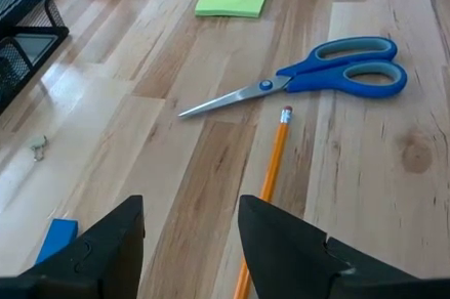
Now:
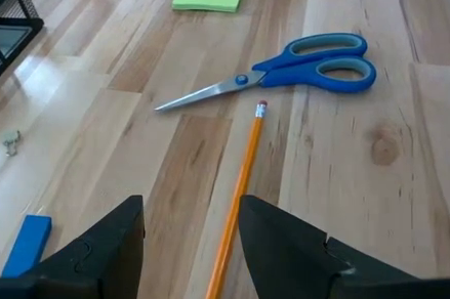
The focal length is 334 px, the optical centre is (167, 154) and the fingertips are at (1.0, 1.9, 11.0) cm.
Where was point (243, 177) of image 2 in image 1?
[268, 184]
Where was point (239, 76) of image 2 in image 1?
[263, 81]
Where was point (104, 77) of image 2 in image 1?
[128, 83]
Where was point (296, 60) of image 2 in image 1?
[322, 65]
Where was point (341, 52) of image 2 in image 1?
[370, 56]
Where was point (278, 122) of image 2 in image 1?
[304, 128]
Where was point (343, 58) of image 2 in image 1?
[372, 62]
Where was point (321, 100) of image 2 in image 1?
[348, 106]
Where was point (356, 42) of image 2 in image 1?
[385, 46]
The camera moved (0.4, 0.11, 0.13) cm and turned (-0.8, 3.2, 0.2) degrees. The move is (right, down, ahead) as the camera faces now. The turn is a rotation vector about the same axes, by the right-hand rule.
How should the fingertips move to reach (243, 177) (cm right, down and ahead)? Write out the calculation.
Match in image 1: (268, 184)
Lens distortion: small
Without the rotation = (268, 184) rotated by (0.8, -3.2, -0.2) degrees = (248, 179)
Disparity in x = 248 − 243 = 5 px, too small to triangulate
Estimated depth ≈ 23.6 cm
Right of the camera = (x − centre x) × depth / focal length = (243 − 167) × 23.6 / 334 = 5.4 cm
Down from the camera = (y − centre y) × depth / focal length = (177 − 154) × 23.6 / 334 = 1.6 cm
From the fingertips = (right, down, depth) − fingertips = (5.4, 1.6, 23.6) − (1.0, 1.9, 11.0) = (4.4, -0.3, 12.6) cm
Would closing now pinch that exact spot? no
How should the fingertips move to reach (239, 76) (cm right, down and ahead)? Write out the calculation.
Match in image 1: (263, 81)
Lens distortion: small
Without the rotation = (263, 81) rotated by (0.8, -3.2, -0.2) degrees = (243, 77)
Disparity in x = 243 − 239 = 4 px, too small to triangulate
Estimated depth ≈ 29.1 cm
Right of the camera = (x − centre x) × depth / focal length = (239 − 167) × 29.1 / 334 = 6.3 cm
Down from the camera = (y − centre y) × depth / focal length = (76 − 154) × 29.1 / 334 = -6.8 cm
From the fingertips = (right, down, depth) − fingertips = (6.3, -6.8, 29.1) − (1.0, 1.9, 11.0) = (5.3, -8.7, 18.1) cm
Would closing now pinch that exact spot? no
